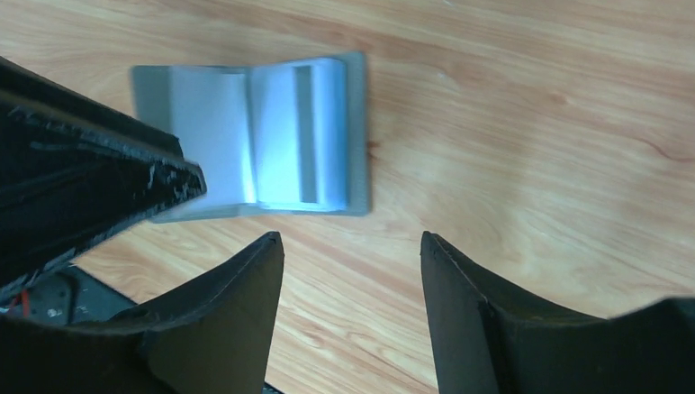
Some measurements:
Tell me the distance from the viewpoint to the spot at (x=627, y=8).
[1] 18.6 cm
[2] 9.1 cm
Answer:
[1] 18.6 cm
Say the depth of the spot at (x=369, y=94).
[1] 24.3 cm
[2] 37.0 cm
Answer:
[1] 24.3 cm
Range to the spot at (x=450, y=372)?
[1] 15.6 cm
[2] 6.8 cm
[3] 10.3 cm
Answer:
[3] 10.3 cm
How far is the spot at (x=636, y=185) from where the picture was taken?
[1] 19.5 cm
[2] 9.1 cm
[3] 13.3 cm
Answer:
[1] 19.5 cm
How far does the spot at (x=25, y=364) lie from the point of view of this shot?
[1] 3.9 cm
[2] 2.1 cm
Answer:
[1] 3.9 cm
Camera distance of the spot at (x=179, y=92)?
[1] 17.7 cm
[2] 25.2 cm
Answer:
[2] 25.2 cm
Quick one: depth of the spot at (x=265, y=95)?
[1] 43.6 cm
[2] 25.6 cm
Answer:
[2] 25.6 cm
